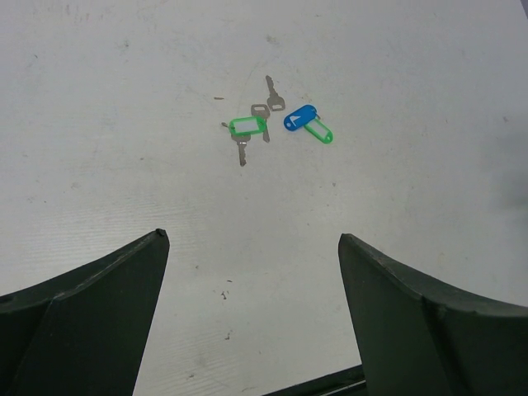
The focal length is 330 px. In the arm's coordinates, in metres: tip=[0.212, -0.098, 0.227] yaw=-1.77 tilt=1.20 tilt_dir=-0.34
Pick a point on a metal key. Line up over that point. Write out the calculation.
Metal key: pixel (275, 102)
Where the gripper would land: (192, 271)
Gap right in the picture ≈ 0.093 m
Gap up in the picture ≈ 0.224 m
Picture right, in the arm's axes = (cos(yaw), sin(yaw)) = (cos(-1.77), sin(-1.77)) = (-0.198, -0.980)
Picture up, in the arm's axes = (-sin(yaw), cos(yaw)) = (0.980, -0.198)
Move = gap right × picture right + gap up × picture up = 0.093 × (-0.198, -0.980) + 0.224 × (0.980, -0.198) = (0.201, -0.135) m
Target = tip + move = (0.212, -0.098) + (0.201, -0.135) = (0.413, -0.233) m
Length of the move = √(0.201² + (-0.135)²) = 0.242 m
Already lined up (within 0.02 m)? 0.242 ≥ 0.02, so no
